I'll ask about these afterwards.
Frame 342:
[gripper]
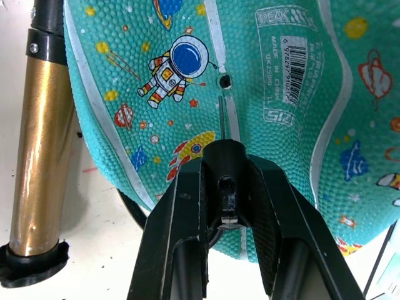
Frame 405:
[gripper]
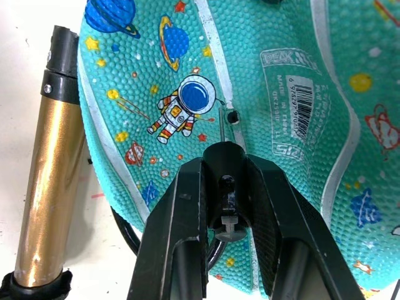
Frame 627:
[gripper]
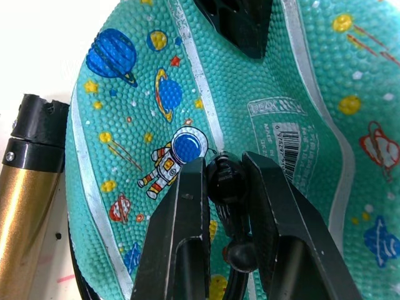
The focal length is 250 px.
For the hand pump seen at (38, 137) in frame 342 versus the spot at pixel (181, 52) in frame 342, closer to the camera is the spot at pixel (181, 52) in frame 342.
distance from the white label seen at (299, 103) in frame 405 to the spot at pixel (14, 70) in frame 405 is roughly 16.1 cm
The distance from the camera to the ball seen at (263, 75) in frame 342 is 12.4 cm.
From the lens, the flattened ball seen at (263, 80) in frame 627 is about 10.3 cm away.
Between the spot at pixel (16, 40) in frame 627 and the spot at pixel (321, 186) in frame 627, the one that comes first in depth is the spot at pixel (321, 186) in frame 627.
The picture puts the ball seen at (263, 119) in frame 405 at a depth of 11.9 cm.
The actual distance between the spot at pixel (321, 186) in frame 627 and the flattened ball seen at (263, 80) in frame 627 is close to 4.8 cm.
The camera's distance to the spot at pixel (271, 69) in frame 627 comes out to 9.7 cm.
